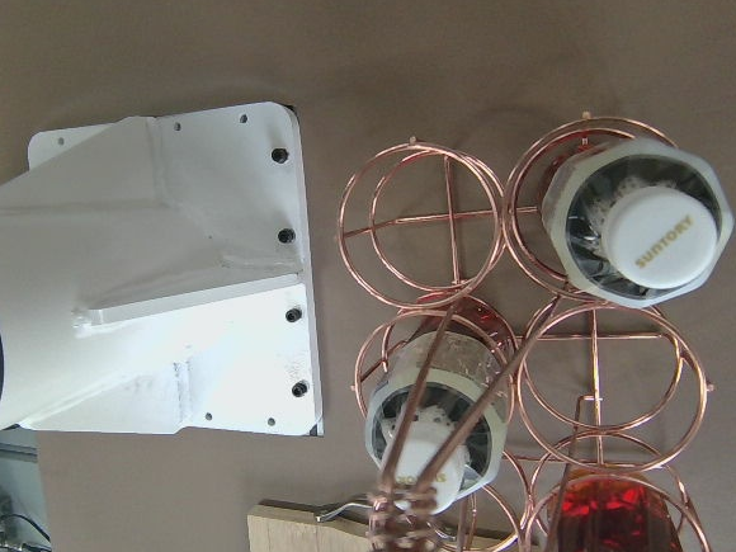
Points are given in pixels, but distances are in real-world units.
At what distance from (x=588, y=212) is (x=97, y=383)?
31.7cm

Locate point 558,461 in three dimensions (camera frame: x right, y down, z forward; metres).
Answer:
(0.134, 0.131, 0.417)

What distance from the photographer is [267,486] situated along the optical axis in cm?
50.4

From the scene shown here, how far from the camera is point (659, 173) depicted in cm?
21.3

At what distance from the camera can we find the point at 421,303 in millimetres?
424

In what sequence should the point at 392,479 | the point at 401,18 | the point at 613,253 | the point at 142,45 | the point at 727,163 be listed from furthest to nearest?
the point at 142,45 → the point at 401,18 → the point at 727,163 → the point at 392,479 → the point at 613,253

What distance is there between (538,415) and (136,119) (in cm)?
37.7

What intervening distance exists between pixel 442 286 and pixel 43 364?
0.847 feet

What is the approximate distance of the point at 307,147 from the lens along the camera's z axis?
0.44m

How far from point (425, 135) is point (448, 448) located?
25.3 centimetres

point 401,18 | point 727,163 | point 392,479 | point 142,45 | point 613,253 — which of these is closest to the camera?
point 613,253

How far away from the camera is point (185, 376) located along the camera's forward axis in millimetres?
500

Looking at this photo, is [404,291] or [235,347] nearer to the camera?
[404,291]

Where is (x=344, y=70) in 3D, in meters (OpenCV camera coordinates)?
(-0.017, -0.147, 0.425)

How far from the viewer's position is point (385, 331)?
0.45 metres

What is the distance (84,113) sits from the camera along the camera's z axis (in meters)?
0.50

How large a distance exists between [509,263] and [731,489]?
0.20m

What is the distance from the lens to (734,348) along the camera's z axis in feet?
1.23

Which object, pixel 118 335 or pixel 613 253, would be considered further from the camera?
pixel 118 335

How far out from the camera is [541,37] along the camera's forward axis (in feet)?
1.25

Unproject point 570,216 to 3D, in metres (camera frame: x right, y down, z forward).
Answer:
(0.076, -0.022, 0.224)

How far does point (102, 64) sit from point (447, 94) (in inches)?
11.54
